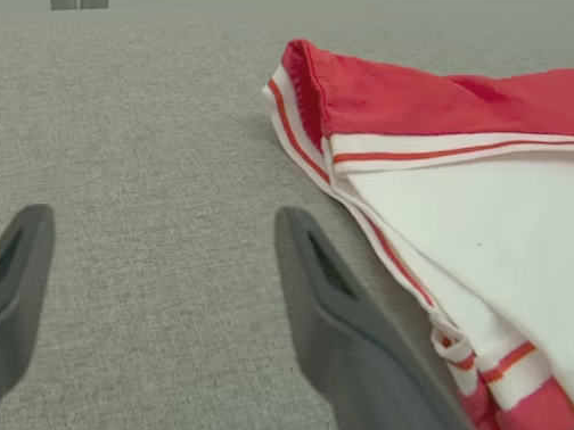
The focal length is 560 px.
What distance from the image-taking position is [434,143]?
10.62 inches

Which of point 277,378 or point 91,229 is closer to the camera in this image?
point 277,378

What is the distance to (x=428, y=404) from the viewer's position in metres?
0.074

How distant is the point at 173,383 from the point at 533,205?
16.8 centimetres

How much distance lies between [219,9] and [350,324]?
39.2 cm

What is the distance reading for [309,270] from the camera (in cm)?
9.4

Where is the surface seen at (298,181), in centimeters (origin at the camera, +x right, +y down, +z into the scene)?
(0.5, -1.6, 26.2)

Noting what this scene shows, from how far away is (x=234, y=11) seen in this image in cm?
42.9

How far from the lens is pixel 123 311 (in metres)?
0.189

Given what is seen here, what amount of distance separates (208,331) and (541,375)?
0.105 m

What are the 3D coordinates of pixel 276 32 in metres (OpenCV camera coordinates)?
(-0.008, -0.131, 0.401)

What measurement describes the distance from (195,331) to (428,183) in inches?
4.80

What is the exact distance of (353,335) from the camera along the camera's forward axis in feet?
0.273

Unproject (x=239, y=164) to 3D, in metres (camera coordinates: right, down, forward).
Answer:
(-0.022, -0.024, 0.262)

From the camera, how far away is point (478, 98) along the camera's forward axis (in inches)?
11.80

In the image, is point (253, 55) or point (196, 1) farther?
point (196, 1)

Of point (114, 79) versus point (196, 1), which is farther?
point (196, 1)

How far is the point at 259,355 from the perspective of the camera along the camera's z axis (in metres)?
0.192

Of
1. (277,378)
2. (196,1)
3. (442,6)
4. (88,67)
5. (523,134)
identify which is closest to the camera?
(277,378)

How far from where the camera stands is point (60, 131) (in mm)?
254

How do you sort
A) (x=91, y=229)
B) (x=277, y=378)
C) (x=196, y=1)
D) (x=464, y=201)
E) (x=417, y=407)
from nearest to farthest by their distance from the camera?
(x=417, y=407) → (x=277, y=378) → (x=91, y=229) → (x=464, y=201) → (x=196, y=1)

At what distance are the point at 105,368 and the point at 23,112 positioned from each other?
0.509 feet

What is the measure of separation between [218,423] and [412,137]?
0.518 ft
